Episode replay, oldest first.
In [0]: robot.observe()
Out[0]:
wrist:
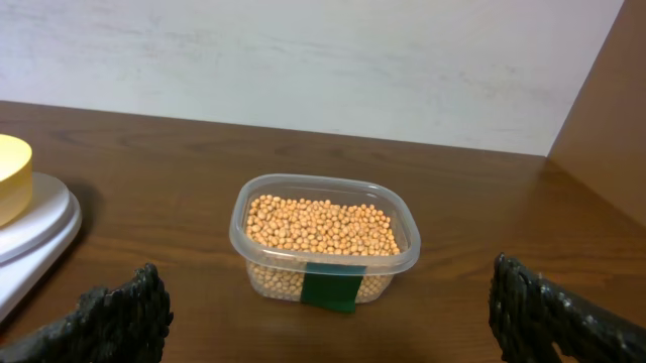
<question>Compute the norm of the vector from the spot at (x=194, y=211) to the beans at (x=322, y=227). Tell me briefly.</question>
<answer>Straight line: 16.9 cm.</answer>
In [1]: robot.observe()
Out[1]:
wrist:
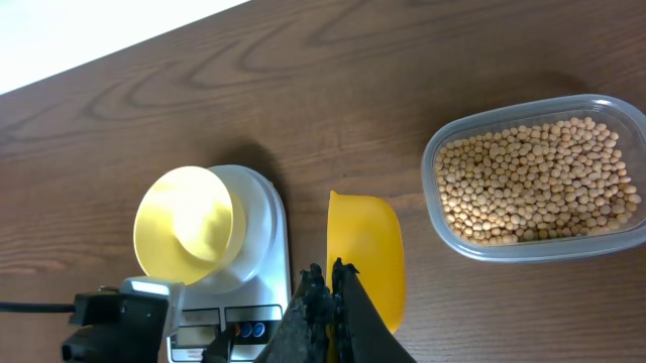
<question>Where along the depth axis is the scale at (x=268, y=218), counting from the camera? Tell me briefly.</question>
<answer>About 34.3 cm.</answer>
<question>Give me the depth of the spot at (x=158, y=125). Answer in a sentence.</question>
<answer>The camera is 47.7 cm from the spot at (x=158, y=125).</answer>
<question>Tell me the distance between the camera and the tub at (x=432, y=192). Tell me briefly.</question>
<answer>Roughly 26.8 cm.</answer>
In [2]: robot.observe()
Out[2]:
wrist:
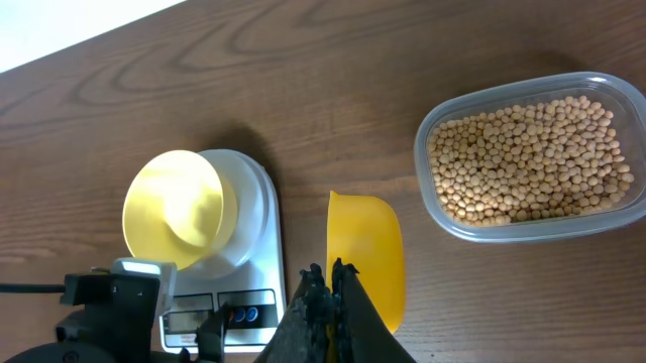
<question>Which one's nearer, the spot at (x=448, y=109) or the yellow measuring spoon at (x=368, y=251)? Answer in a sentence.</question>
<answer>It's the yellow measuring spoon at (x=368, y=251).</answer>
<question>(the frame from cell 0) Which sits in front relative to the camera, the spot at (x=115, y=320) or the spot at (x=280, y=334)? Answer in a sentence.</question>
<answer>I'd say the spot at (x=115, y=320).</answer>
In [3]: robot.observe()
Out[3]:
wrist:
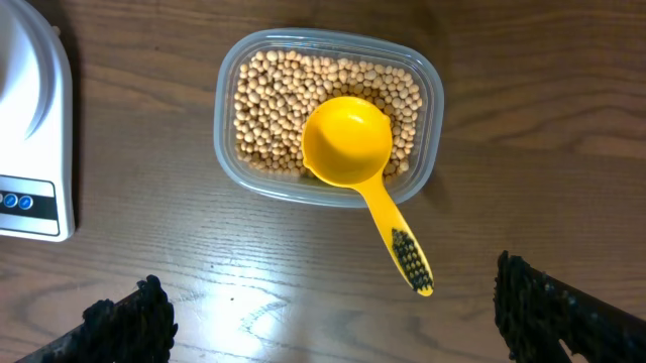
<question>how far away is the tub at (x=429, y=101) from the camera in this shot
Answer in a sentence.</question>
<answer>The depth is 23.1 cm.</answer>
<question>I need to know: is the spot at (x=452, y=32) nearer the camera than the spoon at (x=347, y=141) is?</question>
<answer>no</answer>
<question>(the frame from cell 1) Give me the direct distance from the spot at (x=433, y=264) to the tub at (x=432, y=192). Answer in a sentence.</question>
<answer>I'd say 9.1 cm.</answer>
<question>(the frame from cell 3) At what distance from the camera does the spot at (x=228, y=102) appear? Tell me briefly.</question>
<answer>Looks like 23.6 cm.</answer>
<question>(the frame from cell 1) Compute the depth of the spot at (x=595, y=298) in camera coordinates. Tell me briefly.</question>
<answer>27.4 cm or so.</answer>
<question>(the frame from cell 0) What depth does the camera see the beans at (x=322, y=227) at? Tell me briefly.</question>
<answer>Maybe 30.3 cm.</answer>
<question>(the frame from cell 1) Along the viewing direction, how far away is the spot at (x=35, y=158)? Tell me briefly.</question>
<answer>Maybe 54.6 cm.</answer>
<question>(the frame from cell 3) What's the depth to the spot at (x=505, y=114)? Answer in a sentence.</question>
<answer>Its depth is about 30.0 cm.</answer>
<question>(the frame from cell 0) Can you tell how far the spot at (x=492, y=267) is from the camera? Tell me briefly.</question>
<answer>Somewhere near 36.6 cm.</answer>
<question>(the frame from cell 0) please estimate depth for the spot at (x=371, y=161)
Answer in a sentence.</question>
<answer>The depth is 55.1 cm.</answer>
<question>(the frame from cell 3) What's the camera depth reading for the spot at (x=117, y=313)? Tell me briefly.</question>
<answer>7.4 cm.</answer>
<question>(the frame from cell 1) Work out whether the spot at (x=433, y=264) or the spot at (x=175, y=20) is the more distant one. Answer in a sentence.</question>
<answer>That's the spot at (x=175, y=20).</answer>
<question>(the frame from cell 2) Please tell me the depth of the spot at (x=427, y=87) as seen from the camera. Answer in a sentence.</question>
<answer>I'd say 35.1 cm.</answer>
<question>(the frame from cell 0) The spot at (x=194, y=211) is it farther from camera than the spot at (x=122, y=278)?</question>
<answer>yes</answer>
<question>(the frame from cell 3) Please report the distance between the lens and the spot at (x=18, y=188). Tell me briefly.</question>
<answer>Depth: 29.5 cm.</answer>
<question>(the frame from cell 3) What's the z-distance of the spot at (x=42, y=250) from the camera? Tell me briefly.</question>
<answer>Somewhere near 32.6 cm.</answer>
